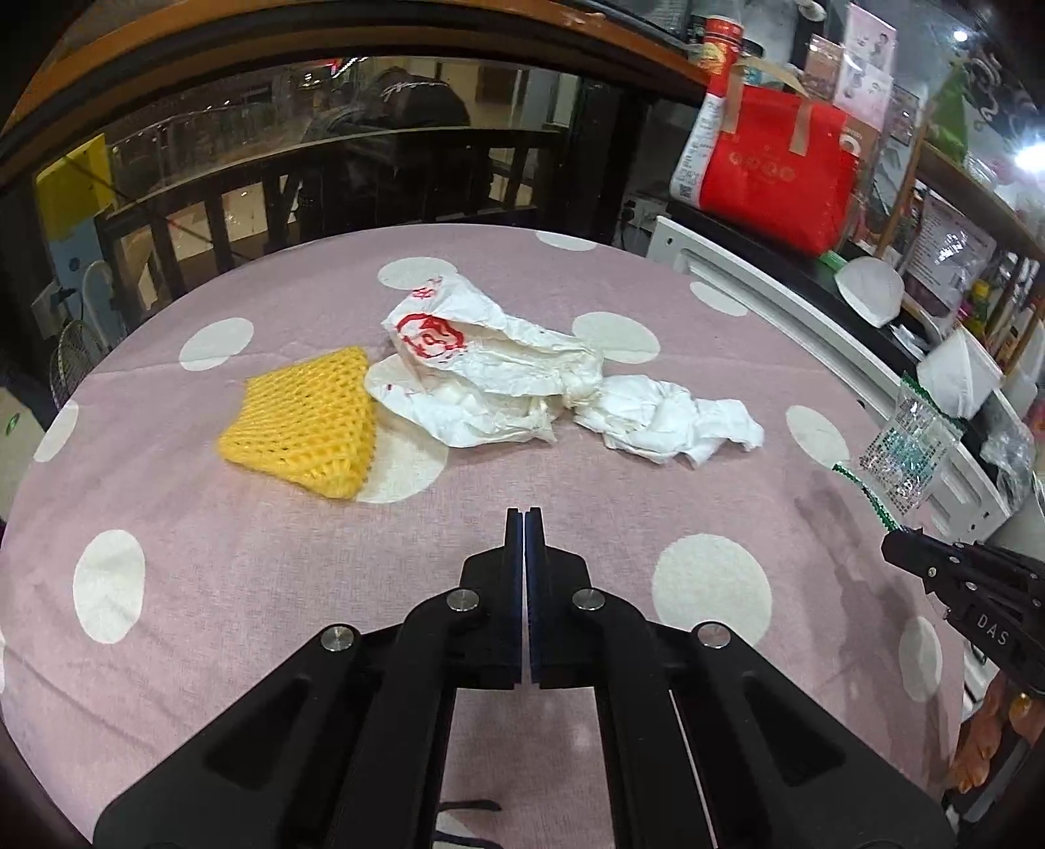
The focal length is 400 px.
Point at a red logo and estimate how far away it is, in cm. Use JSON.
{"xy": [430, 337], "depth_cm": 22.3}
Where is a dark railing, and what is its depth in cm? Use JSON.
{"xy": [433, 172], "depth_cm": 91.1}
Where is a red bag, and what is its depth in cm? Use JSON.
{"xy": [782, 175], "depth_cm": 42.4}
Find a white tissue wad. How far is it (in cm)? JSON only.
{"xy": [654, 420], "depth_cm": 22.2}
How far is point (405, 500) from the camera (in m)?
0.186
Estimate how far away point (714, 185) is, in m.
0.506
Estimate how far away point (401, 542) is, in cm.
17.1
